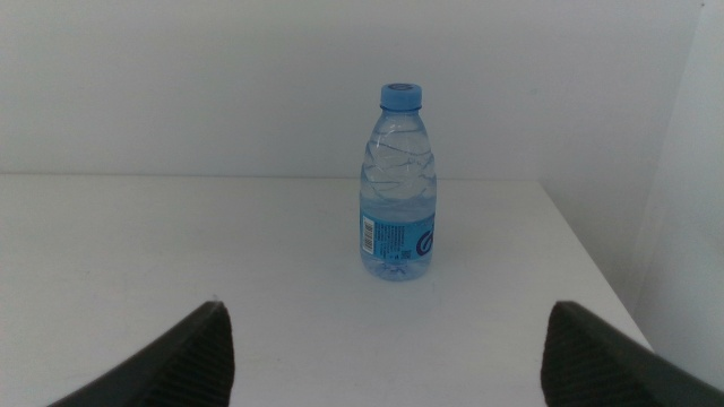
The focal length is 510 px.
point (48, 169) depth estimate	65.0 cm
point (710, 274) distance from lens	52.8 cm
point (723, 252) camera distance	50.9 cm
